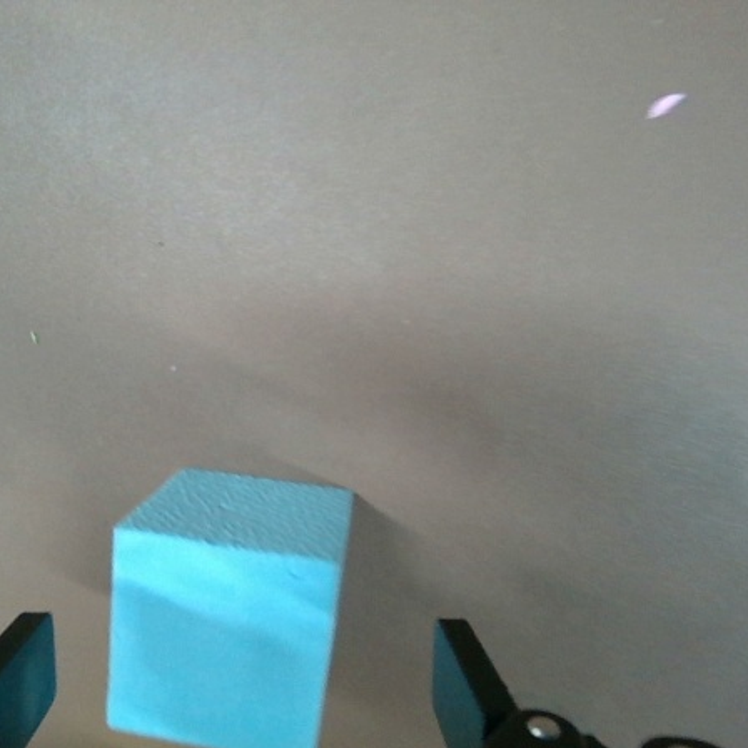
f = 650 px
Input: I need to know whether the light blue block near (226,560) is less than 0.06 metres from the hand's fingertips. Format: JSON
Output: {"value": true}
